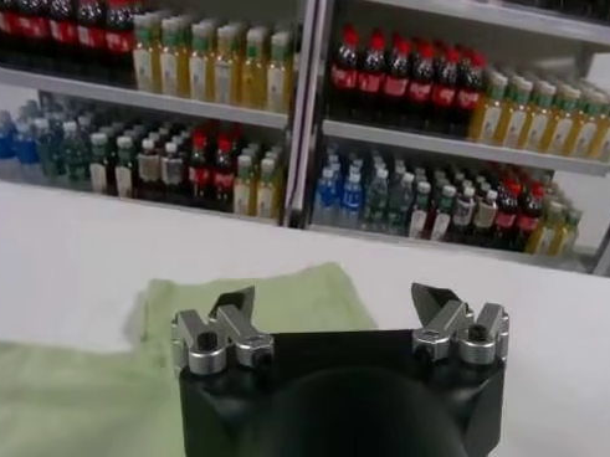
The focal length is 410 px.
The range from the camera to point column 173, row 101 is 116.4cm.
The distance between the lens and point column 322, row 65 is 103.1cm.
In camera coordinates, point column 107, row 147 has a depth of 127.7cm.
